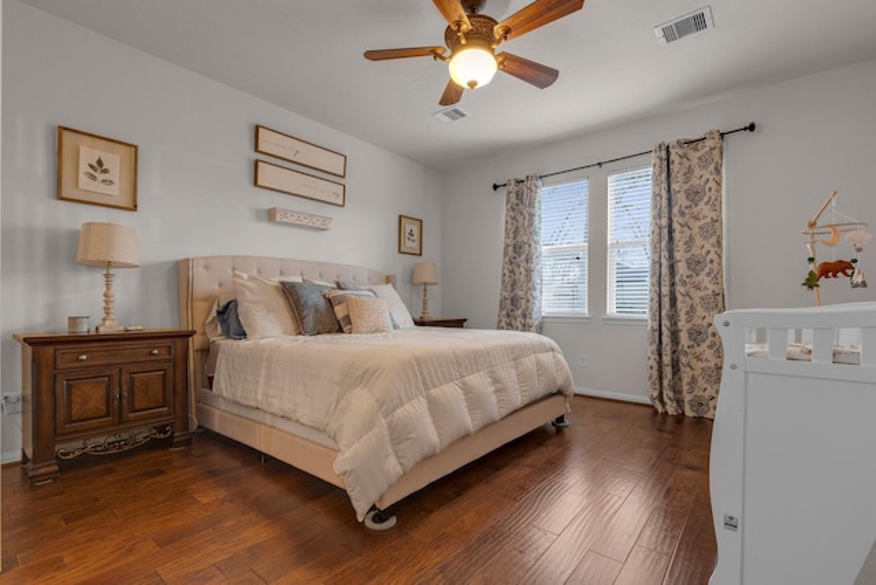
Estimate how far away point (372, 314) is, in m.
2.986
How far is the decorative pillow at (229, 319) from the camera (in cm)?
288.4
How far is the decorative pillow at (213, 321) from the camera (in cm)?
295.1
